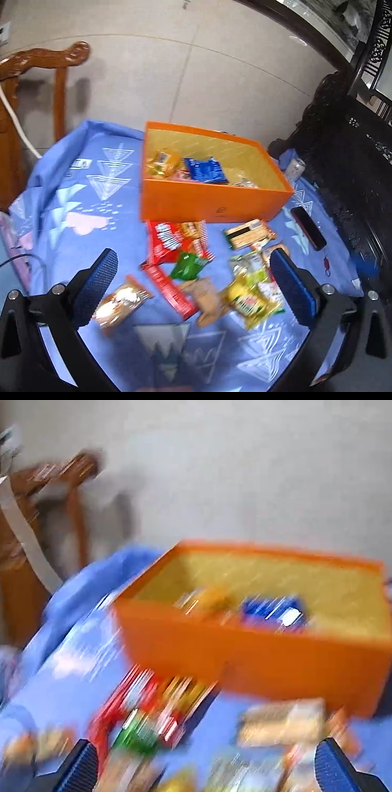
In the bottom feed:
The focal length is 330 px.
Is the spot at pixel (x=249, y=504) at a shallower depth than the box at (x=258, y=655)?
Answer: Nope
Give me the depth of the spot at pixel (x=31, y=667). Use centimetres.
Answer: 71.6 cm
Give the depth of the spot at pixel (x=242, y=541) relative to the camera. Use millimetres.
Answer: 679 mm
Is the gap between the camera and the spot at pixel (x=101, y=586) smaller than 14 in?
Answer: Nope
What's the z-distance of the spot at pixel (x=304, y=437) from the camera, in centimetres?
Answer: 52.4 cm
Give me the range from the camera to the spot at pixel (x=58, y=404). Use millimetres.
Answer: 668 mm
